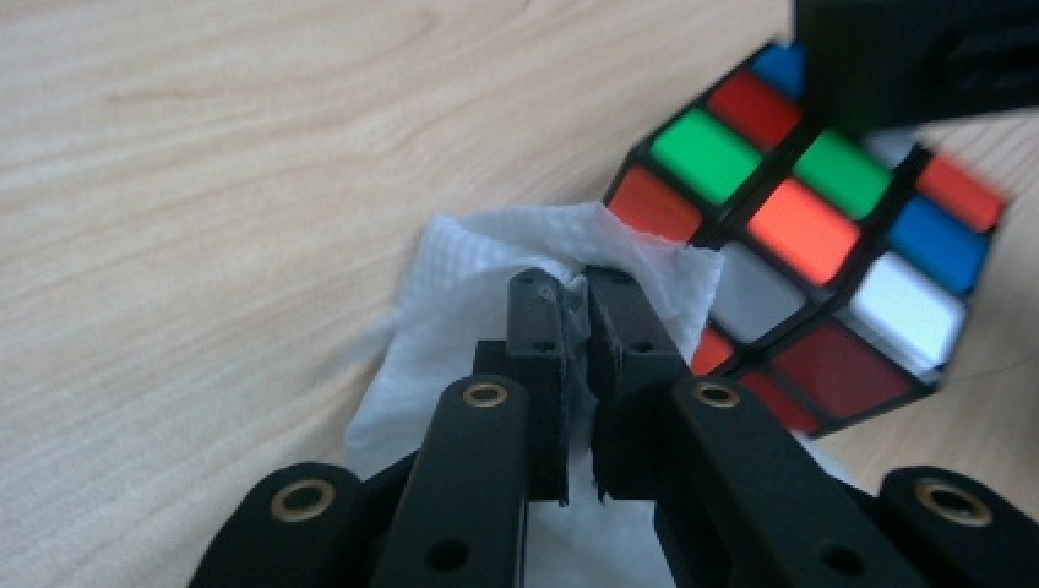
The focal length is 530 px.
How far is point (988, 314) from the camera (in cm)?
16.6
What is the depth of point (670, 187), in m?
0.082
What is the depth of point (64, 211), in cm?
11.5
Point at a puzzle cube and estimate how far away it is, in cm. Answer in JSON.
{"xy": [809, 231], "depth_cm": 8.1}
